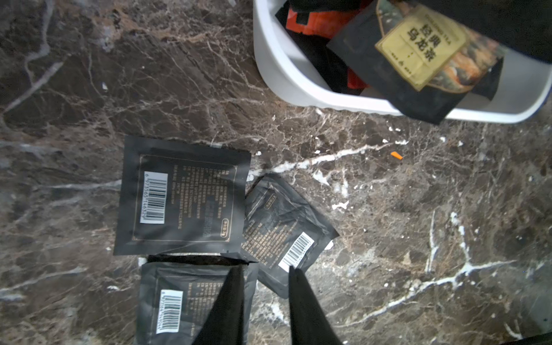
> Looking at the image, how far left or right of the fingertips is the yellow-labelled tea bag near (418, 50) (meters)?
right: 0.091 meters
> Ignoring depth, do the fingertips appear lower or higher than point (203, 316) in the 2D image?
higher
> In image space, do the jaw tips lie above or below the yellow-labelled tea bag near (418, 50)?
below
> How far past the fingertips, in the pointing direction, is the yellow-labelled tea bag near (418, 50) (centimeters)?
7.4 centimeters
